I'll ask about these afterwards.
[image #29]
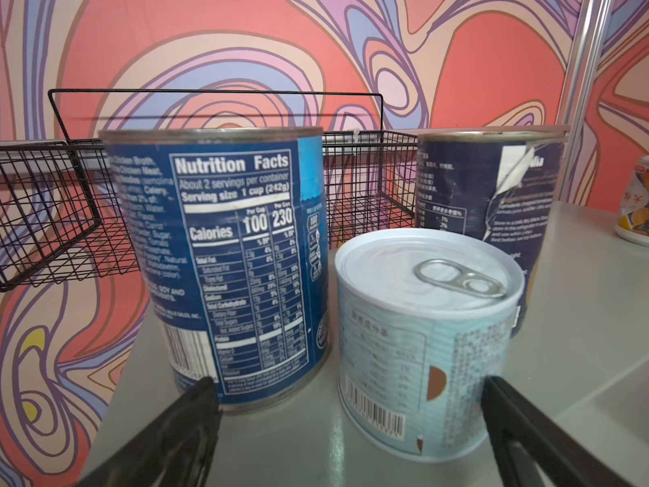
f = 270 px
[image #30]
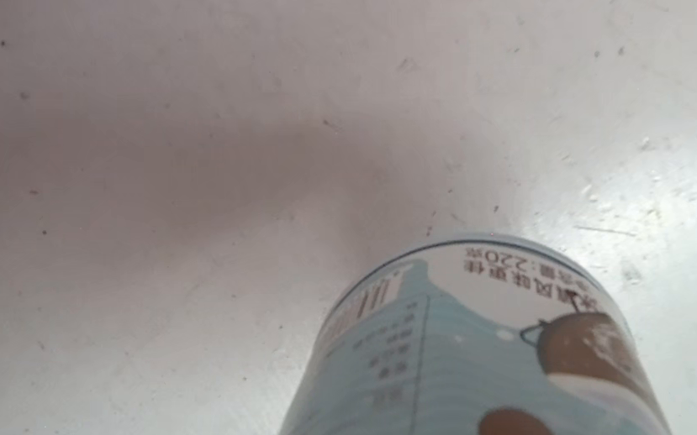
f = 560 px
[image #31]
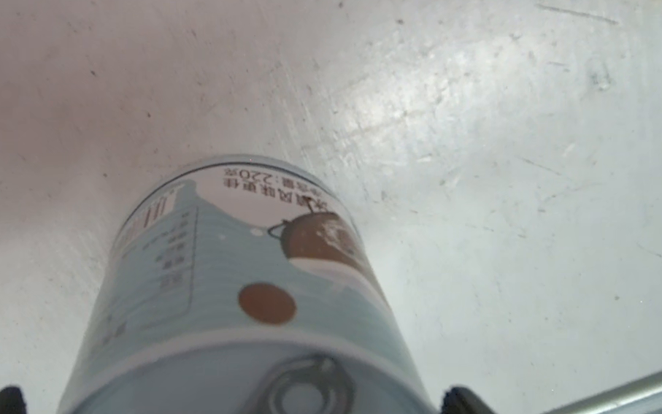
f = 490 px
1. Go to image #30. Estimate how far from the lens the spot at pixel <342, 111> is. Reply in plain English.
The distance from the camera to the spot at pixel <342, 111> comes out to 0.171 metres.
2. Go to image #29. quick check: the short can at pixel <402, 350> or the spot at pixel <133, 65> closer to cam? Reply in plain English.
From the camera's viewpoint, the closer of the short can at pixel <402, 350> and the spot at pixel <133, 65> is the short can at pixel <402, 350>.
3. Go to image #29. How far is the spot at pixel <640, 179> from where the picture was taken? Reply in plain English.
The spot at pixel <640, 179> appears at a camera distance of 0.236 metres.
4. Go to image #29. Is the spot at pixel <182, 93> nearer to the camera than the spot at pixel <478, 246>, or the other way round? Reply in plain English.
In the depth comparison of the spot at pixel <478, 246> and the spot at pixel <182, 93>, the closer one is the spot at pixel <478, 246>.
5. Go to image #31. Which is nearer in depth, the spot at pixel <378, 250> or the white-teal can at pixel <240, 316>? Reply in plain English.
For the spot at pixel <378, 250> versus the white-teal can at pixel <240, 316>, closer to the camera is the white-teal can at pixel <240, 316>.
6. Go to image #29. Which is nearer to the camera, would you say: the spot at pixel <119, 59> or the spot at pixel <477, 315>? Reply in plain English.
Comparing the spot at pixel <119, 59> and the spot at pixel <477, 315>, the smaller distance from the camera belongs to the spot at pixel <477, 315>.
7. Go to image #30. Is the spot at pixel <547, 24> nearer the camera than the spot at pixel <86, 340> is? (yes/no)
Yes
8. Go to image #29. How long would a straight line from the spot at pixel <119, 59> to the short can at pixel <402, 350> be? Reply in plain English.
Measured in 3D, the distance from the spot at pixel <119, 59> to the short can at pixel <402, 350> is 0.431 metres.
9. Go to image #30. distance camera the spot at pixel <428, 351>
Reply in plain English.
The spot at pixel <428, 351> lies at roughly 0.082 metres from the camera.
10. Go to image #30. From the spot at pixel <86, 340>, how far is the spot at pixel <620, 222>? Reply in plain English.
The distance separating the spot at pixel <86, 340> and the spot at pixel <620, 222> is roughly 0.170 metres.
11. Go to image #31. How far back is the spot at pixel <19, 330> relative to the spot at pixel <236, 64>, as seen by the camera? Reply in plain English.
Along the optical axis, the spot at pixel <19, 330> is offset behind the spot at pixel <236, 64> by 0.020 metres.
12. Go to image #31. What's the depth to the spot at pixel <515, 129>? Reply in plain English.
The depth of the spot at pixel <515, 129> is 0.140 metres.
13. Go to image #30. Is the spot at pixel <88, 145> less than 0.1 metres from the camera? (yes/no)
No
